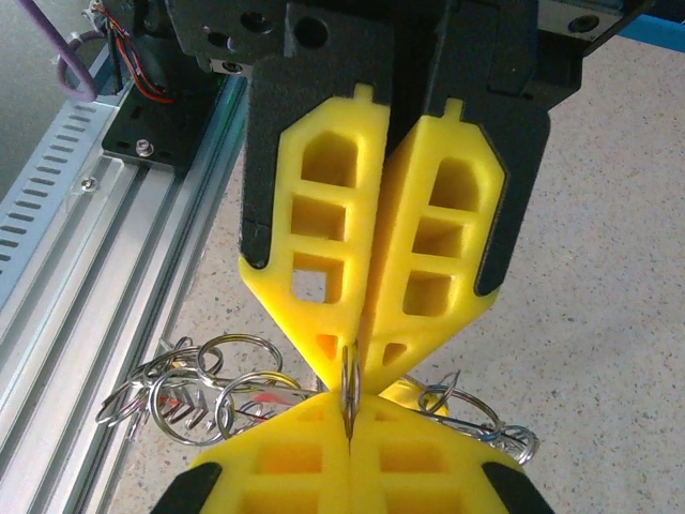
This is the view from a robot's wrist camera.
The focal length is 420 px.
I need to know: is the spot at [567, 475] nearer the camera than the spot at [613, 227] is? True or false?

true

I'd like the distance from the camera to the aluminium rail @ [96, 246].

306 millimetres, roughly.

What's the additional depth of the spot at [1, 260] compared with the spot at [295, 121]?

Roughly 216 millimetres farther from the camera.

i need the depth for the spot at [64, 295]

Estimated at 288 millimetres.

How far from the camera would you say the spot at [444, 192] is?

The camera is 89 millimetres from the spot at [444, 192].

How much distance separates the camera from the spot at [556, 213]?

About 381 millimetres.

